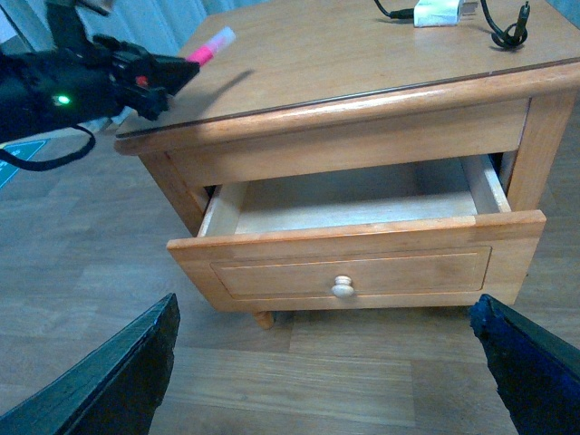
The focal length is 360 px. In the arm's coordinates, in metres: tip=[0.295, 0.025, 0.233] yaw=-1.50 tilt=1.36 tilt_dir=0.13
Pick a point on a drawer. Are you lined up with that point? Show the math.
Drawer: at (363, 267)
Where the gripper would land if lowered straight down: below the image
Gap right in the image ≈ 0.012 m
Gap up in the image ≈ 0.183 m
Image right, in the arm's axes = (cos(yaw), sin(yaw)) = (cos(-1.50), sin(-1.50)) = (0.071, -0.997)
Image up, in the arm's axes = (-sin(yaw), cos(yaw)) = (0.997, 0.071)
Move = gap right × image right + gap up × image up = 0.012 × (0.071, -0.997) + 0.183 × (0.997, 0.071) = (0.183, 0.001) m
New position = tip + move = (0.295, 0.025) + (0.183, 0.001) = (0.478, 0.026) m
Distance to move = √(0.183² + 0.001²) = 0.183 m
Lined up (within 0.02 m)? 0.183 ≥ 0.02, so no
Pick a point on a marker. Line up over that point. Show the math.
Marker: at (207, 48)
Where the gripper would land if lowered straight down: below the image
Gap right in the image ≈ -0.099 m
Gap up in the image ≈ 0.326 m
Image right, in the arm's axes = (cos(yaw), sin(yaw)) = (cos(-1.50), sin(-1.50)) = (0.071, -0.997)
Image up, in the arm's axes = (-sin(yaw), cos(yaw)) = (0.997, 0.071)
Move = gap right × image right + gap up × image up = -0.099 × (0.071, -0.997) + 0.326 × (0.997, 0.071) = (0.318, 0.122) m
New position = tip + move = (0.295, 0.025) + (0.318, 0.122) = (0.613, 0.147) m
Distance to move = √(0.318² + 0.122²) = 0.341 m
Lined up before the move (within 0.02 m)? 0.341 ≥ 0.02, so no
